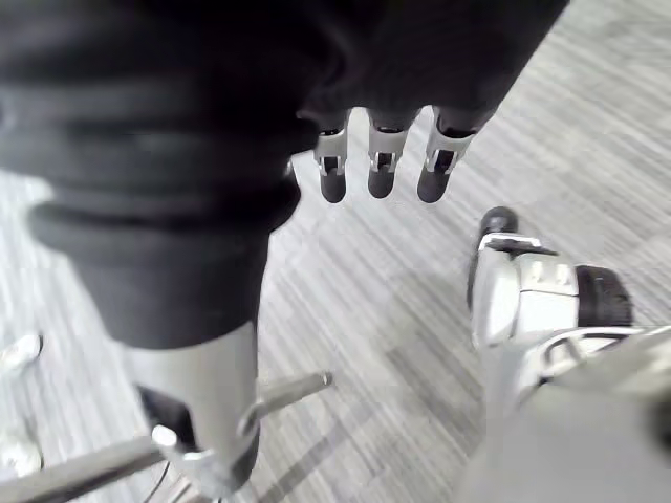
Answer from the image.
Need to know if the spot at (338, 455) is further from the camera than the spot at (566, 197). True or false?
True

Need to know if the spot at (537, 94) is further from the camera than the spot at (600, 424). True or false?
True

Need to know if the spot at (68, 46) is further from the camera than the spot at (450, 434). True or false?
False

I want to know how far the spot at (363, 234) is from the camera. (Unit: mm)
Roughly 669 mm

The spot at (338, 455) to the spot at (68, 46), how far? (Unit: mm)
Roughly 709 mm

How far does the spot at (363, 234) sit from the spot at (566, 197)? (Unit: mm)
Roughly 350 mm

